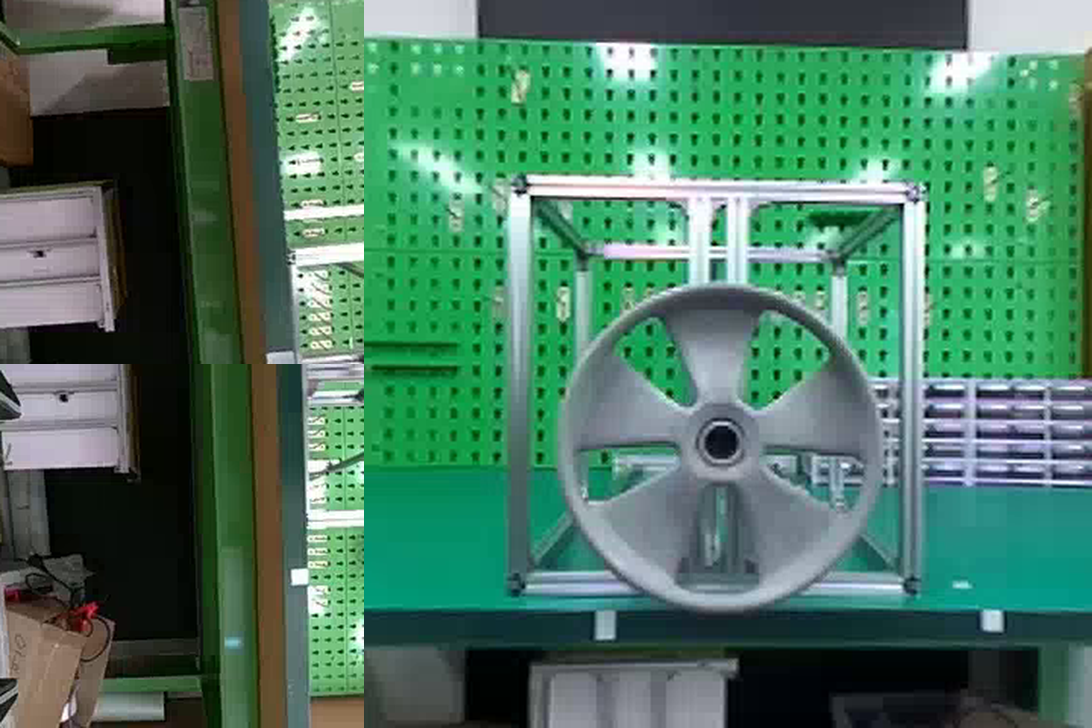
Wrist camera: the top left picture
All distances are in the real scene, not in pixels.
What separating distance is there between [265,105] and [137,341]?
1147 millimetres

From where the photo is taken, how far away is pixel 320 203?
127.8 centimetres

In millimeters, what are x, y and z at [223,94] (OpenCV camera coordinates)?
(56, -120, 494)

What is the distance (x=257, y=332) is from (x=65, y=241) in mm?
563

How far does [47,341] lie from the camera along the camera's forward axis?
1.26 metres

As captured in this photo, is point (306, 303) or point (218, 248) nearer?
point (218, 248)

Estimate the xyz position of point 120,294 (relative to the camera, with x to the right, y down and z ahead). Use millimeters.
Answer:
(-176, 322, 1009)

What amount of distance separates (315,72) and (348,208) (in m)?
0.65

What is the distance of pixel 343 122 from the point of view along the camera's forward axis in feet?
4.20

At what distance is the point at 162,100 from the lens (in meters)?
1.36

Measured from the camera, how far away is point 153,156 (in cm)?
129.6

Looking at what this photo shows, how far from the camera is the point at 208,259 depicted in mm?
504

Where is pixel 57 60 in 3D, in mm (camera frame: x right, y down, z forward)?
(-471, -457, 1338)

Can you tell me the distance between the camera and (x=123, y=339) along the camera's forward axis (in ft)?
4.20

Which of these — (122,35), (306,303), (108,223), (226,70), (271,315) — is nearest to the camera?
(271,315)

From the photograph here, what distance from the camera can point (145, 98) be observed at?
1357 millimetres

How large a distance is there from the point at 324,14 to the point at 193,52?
1.00 metres

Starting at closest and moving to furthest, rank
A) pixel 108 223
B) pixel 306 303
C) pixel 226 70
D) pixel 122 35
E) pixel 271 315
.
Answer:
pixel 271 315 < pixel 226 70 < pixel 108 223 < pixel 122 35 < pixel 306 303

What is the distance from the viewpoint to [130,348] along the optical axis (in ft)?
4.21

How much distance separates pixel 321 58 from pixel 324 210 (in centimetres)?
69.7

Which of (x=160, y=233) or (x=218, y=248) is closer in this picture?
(x=218, y=248)

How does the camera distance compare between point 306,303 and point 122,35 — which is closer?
point 122,35

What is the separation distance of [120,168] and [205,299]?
852 mm
